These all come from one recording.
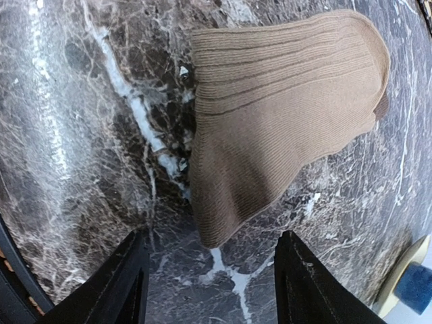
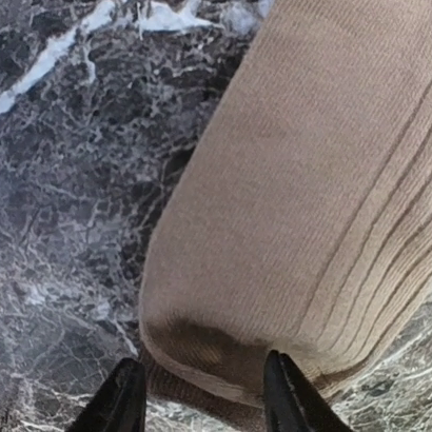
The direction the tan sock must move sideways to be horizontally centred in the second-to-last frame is left.
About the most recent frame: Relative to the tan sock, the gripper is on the left.
